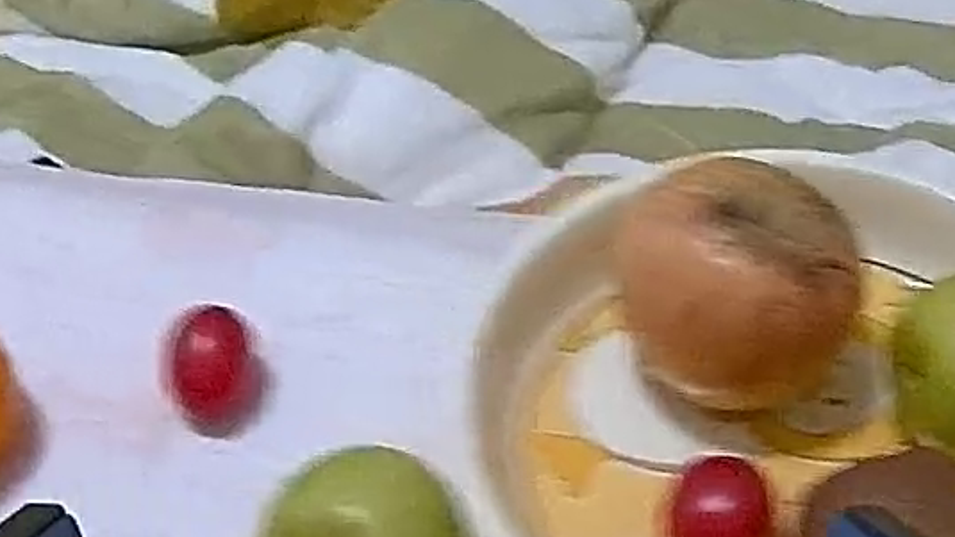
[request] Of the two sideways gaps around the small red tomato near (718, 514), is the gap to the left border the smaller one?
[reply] no
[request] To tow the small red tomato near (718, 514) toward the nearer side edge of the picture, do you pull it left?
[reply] no
